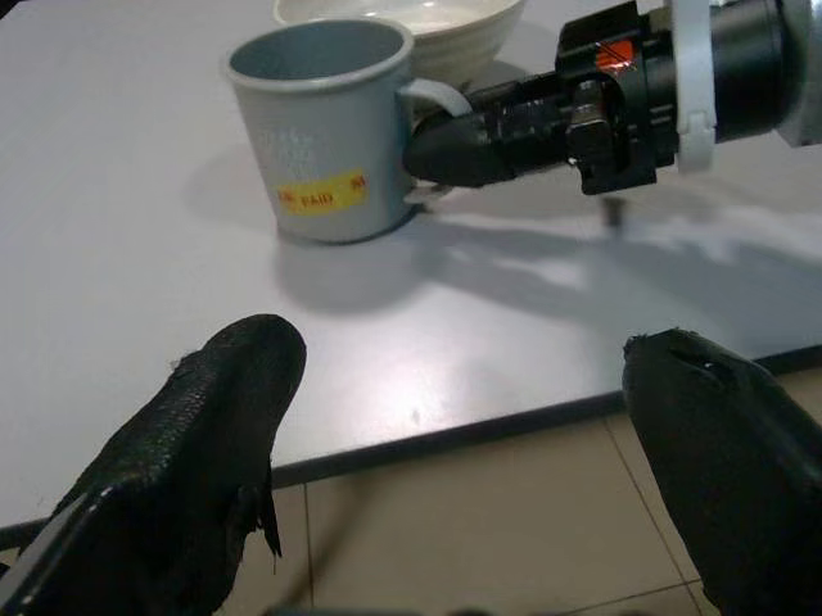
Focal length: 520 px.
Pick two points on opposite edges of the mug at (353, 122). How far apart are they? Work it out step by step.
Physical size ~ 8.9 cm
Edges: (256, 156), (454, 89)
Size in the image = sqrt((454 - 256)**2 + (156 - 89)**2) = 209 px
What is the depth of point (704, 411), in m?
0.074
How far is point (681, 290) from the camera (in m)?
0.214
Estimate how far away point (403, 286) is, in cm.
23.2
